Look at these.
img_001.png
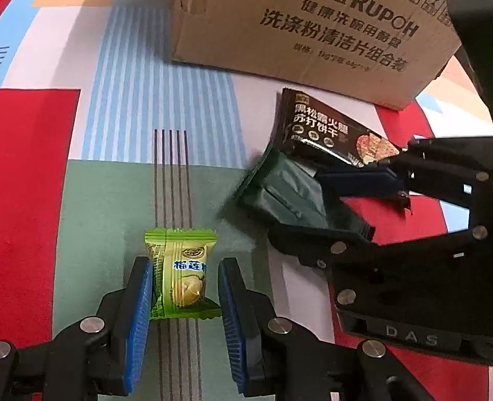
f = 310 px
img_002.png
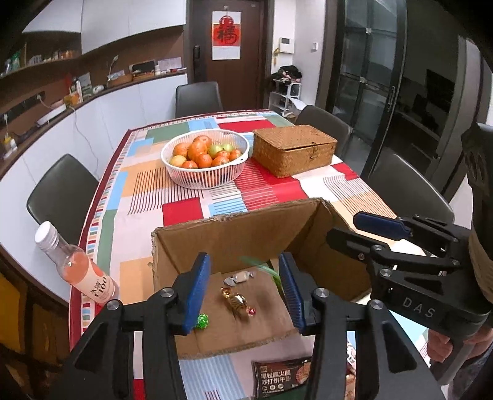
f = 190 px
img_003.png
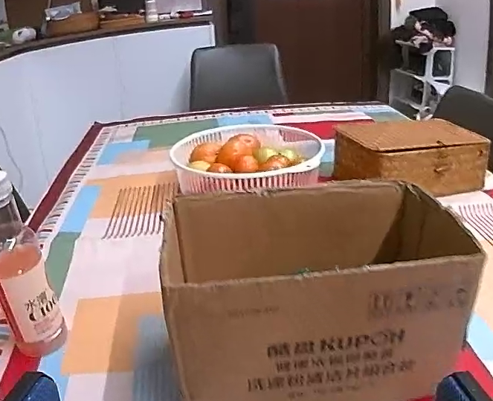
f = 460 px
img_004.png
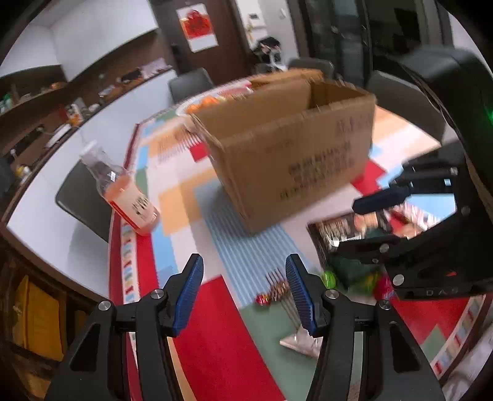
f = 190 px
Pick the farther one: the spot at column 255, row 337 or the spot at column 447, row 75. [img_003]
The spot at column 447, row 75 is deeper.
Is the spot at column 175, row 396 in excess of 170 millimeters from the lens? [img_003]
yes
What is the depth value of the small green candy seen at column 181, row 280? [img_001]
It's 112 millimeters away.
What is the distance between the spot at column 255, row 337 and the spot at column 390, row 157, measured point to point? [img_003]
My estimate is 459 millimeters.
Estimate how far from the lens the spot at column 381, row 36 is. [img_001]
About 196 millimeters from the camera.
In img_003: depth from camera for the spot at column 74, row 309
505 millimeters from the camera.
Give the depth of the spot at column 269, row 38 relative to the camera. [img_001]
It's roughly 196 millimeters from the lens.
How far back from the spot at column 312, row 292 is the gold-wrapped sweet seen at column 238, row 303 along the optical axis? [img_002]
Something like 187 millimeters.
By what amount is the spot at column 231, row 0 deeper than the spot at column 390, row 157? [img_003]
About 1689 millimeters.
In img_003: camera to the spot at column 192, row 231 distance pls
It's roughly 423 millimeters from the lens.
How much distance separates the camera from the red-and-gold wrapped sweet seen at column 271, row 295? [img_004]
Somewhere near 201 millimeters.
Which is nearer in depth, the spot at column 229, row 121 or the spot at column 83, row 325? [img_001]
Looks like the spot at column 83, row 325.
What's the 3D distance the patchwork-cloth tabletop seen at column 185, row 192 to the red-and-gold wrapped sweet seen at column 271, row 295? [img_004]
It's about 271 millimeters.
